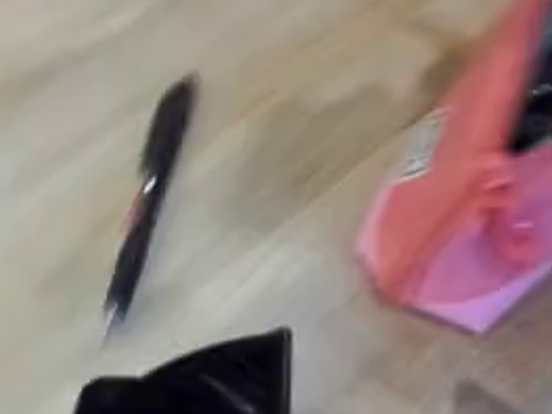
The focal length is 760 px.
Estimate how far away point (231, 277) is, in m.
0.36
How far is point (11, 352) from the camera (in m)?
0.34
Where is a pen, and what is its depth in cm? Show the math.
Location: (170, 122)
Edges: (106, 331), (184, 79)
Size in the image = √((184 - 106)² + (331 - 79)²) = 264 px
True size ≈ 13.3 cm
Distance = focal length · true size / size in the image = 760 · 13.3 / 264 = 38.3 cm
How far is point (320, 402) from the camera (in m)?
0.35
